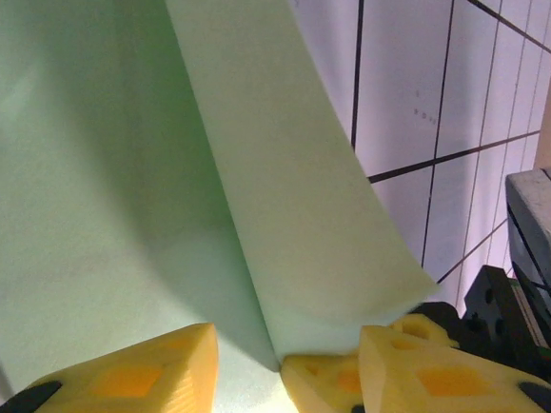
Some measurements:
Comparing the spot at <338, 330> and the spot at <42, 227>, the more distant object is the spot at <338, 330>.
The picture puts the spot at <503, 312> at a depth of 0.142m.
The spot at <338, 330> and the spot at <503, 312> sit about 0.069m from each other.
